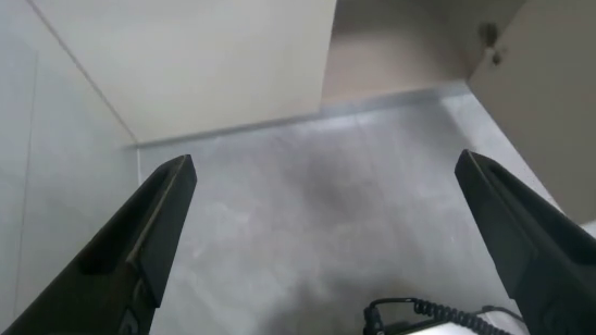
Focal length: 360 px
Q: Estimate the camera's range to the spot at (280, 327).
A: 0.683 m
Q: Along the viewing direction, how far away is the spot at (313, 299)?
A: 0.707 m
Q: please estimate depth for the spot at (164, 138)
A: 0.737 m
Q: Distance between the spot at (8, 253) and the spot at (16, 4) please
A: 0.272 m
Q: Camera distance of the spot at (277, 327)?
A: 0.683 m
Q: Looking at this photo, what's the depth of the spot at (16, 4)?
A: 0.394 m
